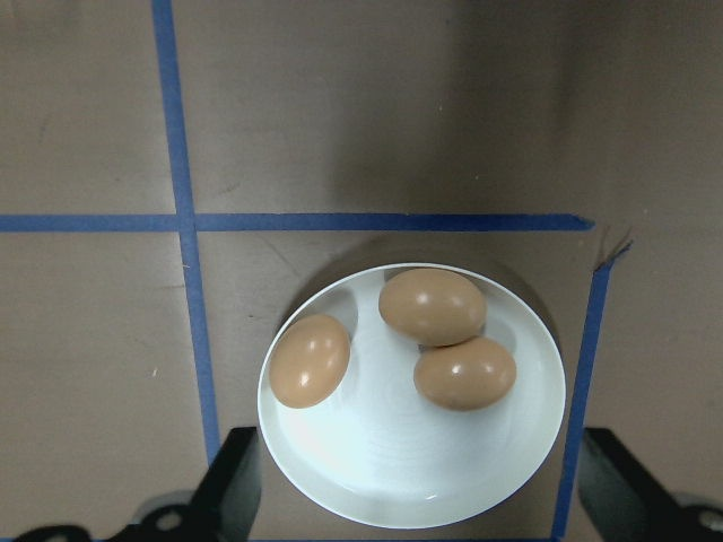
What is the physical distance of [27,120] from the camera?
0.276 m

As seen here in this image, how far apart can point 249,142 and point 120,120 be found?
0.068 m

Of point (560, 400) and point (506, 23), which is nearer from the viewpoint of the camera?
point (506, 23)

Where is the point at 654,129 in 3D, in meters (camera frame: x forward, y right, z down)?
(0.280, 0.154, -0.076)

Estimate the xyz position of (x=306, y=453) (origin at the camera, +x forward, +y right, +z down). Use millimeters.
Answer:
(345, -39, 120)

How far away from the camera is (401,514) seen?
0.355 metres

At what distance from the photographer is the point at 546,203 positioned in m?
0.293

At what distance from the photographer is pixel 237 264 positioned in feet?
1.001

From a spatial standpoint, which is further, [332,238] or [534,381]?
[534,381]

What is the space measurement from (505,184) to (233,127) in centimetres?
15.1

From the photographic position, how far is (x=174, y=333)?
32.0cm

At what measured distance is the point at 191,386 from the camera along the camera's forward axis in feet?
1.094

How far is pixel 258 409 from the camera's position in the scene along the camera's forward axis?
316mm

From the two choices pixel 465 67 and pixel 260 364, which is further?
pixel 260 364

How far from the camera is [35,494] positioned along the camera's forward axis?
0.362 metres

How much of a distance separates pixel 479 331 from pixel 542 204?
82 millimetres

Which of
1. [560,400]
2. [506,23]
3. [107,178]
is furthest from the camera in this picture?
[560,400]

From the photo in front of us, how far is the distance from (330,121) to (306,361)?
0.130 meters

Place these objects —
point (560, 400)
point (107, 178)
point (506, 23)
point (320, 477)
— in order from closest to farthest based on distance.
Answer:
1. point (506, 23)
2. point (107, 178)
3. point (560, 400)
4. point (320, 477)

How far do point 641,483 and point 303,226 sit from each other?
0.220 m

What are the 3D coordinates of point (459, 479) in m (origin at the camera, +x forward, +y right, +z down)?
(0.354, 0.063, 0.141)

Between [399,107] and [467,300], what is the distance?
0.108 meters

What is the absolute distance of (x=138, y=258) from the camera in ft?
0.995
